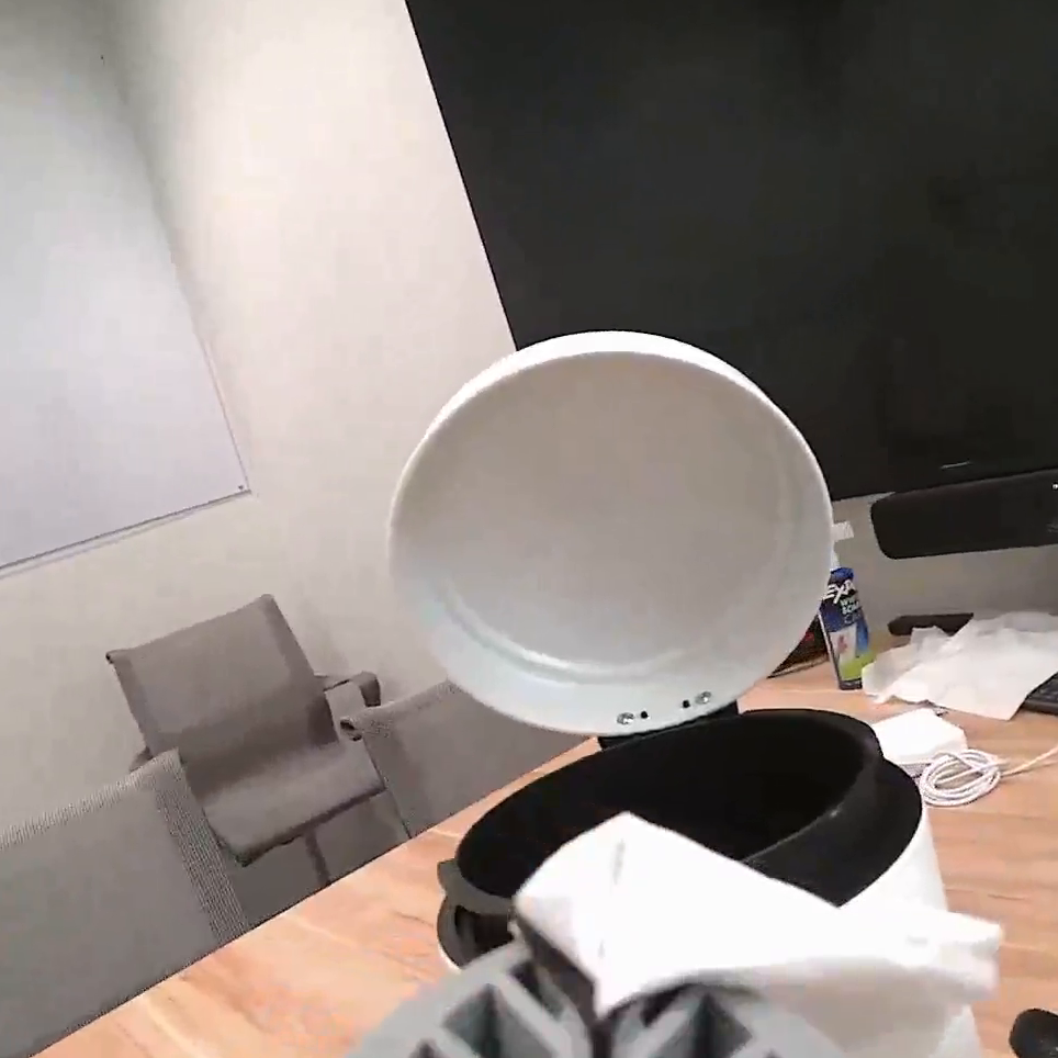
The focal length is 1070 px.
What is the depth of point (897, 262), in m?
1.083
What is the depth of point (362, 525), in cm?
244.8
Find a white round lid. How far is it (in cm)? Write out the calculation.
Position in the image: (607, 519)
Endpoints: (429, 643), (793, 424)
Span in pixels = √((793 − 429)² + (643 − 424)²) = 425 px
True span ≈ 17.3 cm
Distance = focal length × true span / span in pixels = 1070 × 17.3 / 425 = 43.6 cm
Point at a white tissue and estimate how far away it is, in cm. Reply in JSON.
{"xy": [646, 912], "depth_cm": 12.4}
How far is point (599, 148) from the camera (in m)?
1.324
